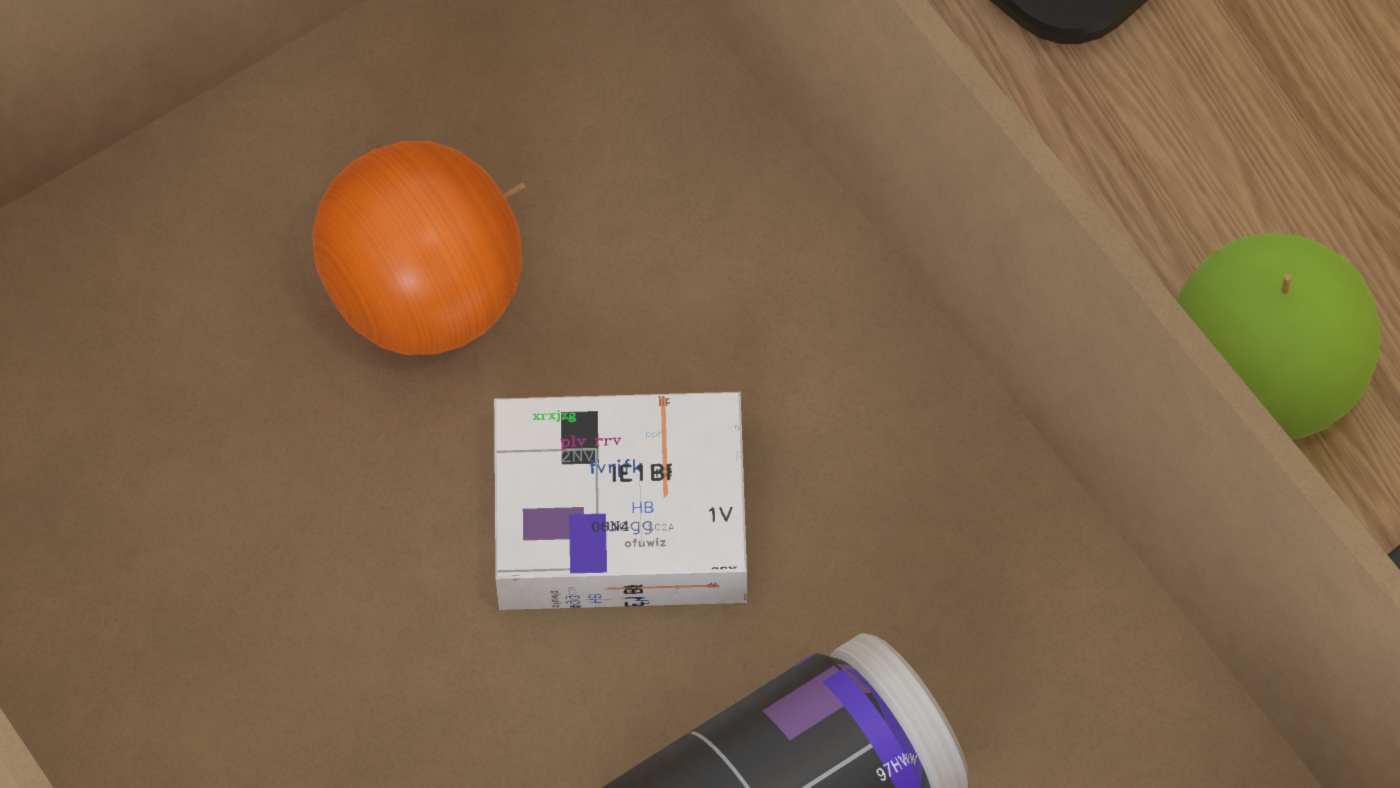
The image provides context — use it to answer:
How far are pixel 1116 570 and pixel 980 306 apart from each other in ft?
0.35

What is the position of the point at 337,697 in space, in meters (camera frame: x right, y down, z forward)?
(-0.128, 0.107, 1.630)

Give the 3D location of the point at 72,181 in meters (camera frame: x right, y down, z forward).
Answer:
(-0.235, -0.080, 1.727)

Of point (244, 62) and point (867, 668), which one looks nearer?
point (867, 668)

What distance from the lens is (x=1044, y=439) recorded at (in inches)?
65.86

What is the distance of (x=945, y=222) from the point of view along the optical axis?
164.1 centimetres

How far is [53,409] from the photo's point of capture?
168.3 cm

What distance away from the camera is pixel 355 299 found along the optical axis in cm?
164.3

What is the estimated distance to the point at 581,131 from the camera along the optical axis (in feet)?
5.69

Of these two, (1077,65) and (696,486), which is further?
(1077,65)

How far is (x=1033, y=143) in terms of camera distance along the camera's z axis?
1537 mm

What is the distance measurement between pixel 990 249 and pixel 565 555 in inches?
7.25

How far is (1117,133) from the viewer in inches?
68.42

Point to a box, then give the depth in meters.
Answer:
(619, 501), 1.633 meters

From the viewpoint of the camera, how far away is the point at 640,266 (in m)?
1.71

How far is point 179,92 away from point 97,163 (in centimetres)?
4.1

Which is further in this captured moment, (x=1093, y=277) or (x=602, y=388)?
(x=602, y=388)

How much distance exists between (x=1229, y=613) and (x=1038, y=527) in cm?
9.0
